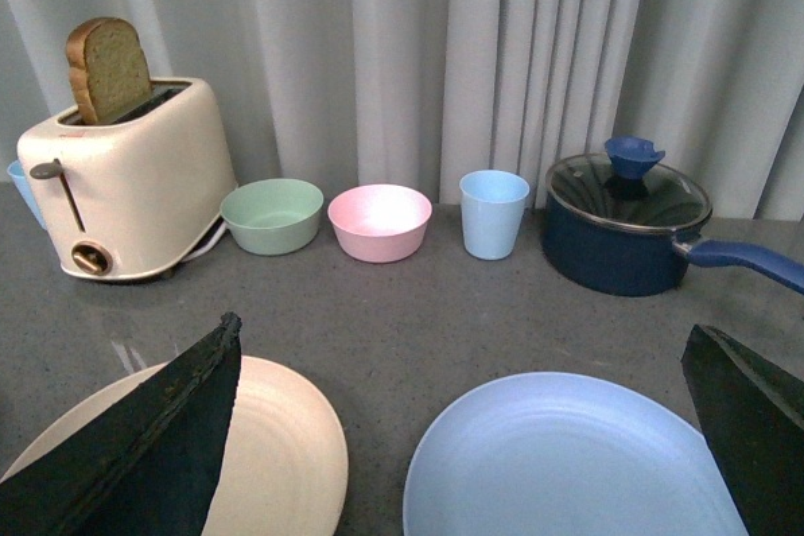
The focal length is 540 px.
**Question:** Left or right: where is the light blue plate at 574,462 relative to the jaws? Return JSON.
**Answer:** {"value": "right"}

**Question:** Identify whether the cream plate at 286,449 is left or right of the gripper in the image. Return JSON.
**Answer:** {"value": "left"}

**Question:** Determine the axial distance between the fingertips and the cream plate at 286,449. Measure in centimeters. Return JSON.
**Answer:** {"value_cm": 17.4}

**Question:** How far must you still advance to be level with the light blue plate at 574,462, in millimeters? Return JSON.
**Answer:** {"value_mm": 167}

